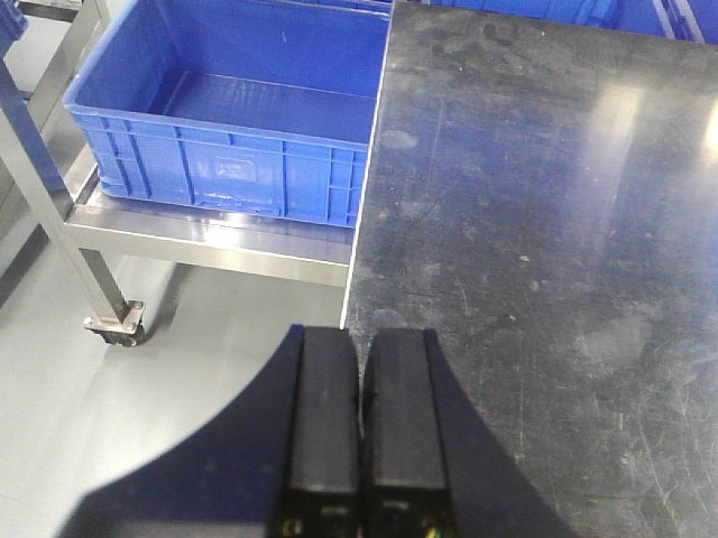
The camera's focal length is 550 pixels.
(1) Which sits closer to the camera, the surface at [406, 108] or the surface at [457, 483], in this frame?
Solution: surface at [457, 483]
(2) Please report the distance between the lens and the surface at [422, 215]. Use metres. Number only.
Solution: 0.316
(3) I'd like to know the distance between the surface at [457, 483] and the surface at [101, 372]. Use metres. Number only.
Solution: 1.134
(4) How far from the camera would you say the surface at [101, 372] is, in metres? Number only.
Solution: 1.075
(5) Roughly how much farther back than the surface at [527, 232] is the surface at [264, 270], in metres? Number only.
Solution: 0.477
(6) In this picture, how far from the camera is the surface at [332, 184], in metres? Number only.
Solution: 0.746
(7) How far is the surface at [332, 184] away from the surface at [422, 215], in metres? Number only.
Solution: 0.439
